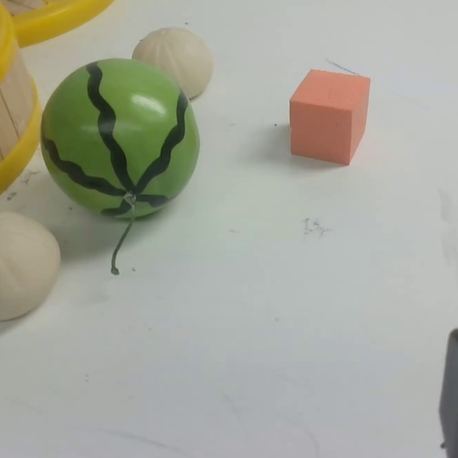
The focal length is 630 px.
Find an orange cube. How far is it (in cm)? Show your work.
Pixel: (329, 101)
Endpoints: (320, 159), (334, 72)
Apparent size = √((334 - 320)² + (159 - 72)²) = 88 px
Physical size ≈ 4.7 cm
Depth = focal length × physical size / apparent size = 630 × 4.7 / 88 = 33.6 cm
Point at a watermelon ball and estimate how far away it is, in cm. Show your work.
Pixel: (119, 128)
Endpoints: (77, 70), (163, 206)
Apparent size = √((163 - 77)² + (206 - 70)²) = 161 px
Physical size ≈ 7.2 cm
Depth = focal length × physical size / apparent size = 630 × 7.2 / 161 = 28.2 cm
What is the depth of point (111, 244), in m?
0.31
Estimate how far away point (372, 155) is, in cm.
34.1
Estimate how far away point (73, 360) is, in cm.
25.8
